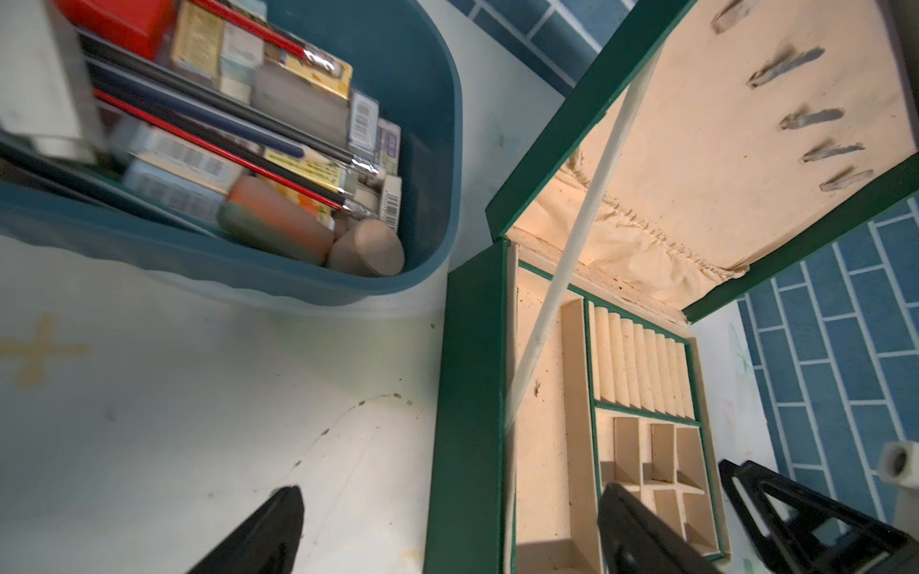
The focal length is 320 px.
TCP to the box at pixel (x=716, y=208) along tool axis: 5.7in
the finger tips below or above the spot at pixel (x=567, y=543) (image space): above
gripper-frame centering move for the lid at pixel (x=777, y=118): right 6.6in, up 3.7in
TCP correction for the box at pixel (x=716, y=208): right 6.6in, up 1.9in
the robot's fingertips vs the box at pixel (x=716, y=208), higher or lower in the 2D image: lower
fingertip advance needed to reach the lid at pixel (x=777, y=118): 5.0in
